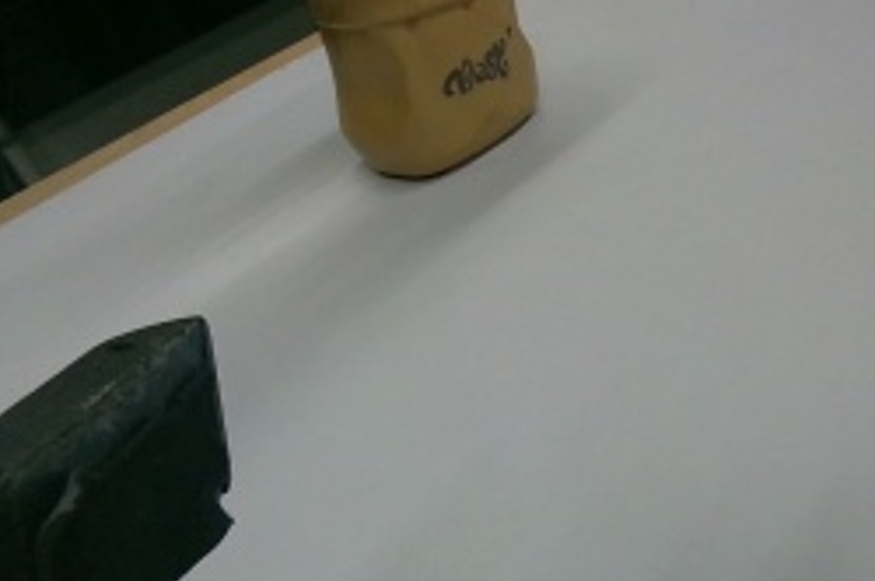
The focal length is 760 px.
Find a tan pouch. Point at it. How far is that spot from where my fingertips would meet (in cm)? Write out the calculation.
Where the fingertips would meet: at (578, 398), depth ≈ 11.2 cm
Tan pouch: at (421, 29), depth ≈ 26.9 cm
Forward = object depth − fingertip depth = 26.9 − 11.2 = 15.7 cm
Right of the fingertips ≈ -4.2 cm
Down from the fingertips ≈ -12.8 cm
Straight-line distance = √(forward² + right² + down²) = √(15.7² + (-4.2)² + (-12.8)²) = 20.7 cm
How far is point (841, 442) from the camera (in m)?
0.168
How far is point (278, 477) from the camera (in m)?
0.201
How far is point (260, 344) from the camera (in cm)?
24.9
